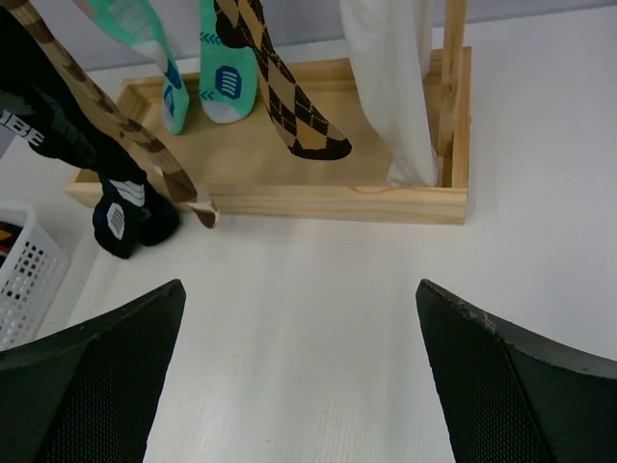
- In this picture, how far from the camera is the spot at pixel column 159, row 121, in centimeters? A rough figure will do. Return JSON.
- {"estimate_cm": 66}
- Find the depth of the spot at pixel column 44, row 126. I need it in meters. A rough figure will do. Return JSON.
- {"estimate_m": 0.34}
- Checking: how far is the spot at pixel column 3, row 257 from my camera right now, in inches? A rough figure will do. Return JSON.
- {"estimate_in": 22}
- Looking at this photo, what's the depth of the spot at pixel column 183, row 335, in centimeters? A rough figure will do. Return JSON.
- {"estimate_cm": 45}
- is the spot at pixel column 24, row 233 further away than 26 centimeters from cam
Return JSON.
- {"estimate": true}
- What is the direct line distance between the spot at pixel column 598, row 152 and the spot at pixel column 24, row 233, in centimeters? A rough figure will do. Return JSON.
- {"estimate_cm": 69}
